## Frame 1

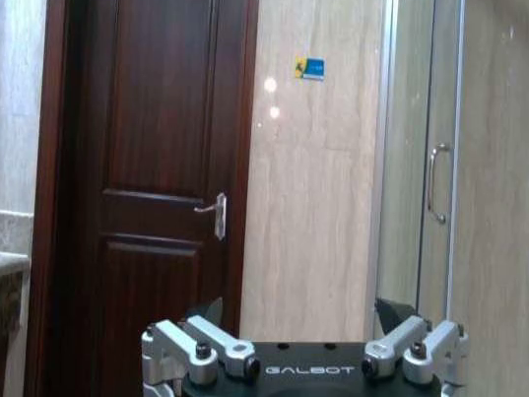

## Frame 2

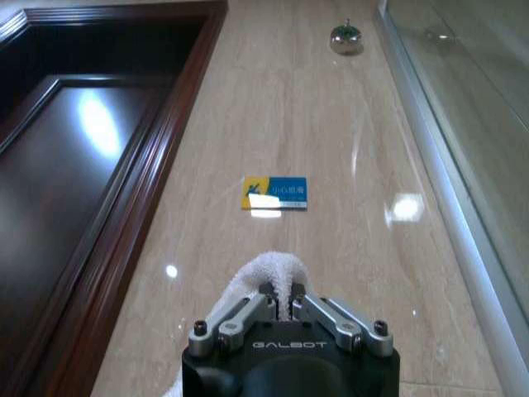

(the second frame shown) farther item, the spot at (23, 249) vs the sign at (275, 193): spot at (23, 249)
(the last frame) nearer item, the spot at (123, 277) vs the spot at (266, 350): spot at (266, 350)
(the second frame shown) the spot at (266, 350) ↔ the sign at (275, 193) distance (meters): 0.38
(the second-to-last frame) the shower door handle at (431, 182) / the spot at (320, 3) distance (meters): 0.76
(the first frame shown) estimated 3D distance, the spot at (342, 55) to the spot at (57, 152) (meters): 1.17
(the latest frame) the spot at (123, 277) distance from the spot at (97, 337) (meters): 0.07
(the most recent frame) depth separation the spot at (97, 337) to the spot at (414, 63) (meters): 0.27
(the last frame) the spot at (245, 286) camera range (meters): 0.22
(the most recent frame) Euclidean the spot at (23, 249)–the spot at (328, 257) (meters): 0.67
